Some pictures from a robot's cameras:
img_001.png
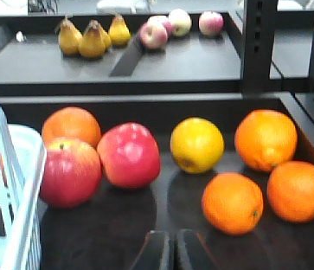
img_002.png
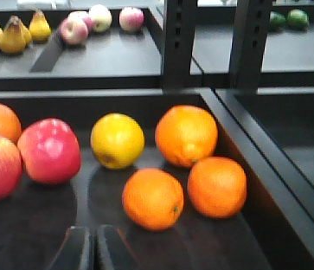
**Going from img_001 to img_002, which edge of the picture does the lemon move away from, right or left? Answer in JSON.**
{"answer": "right"}

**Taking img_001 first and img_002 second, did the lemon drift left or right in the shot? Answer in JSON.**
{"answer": "left"}

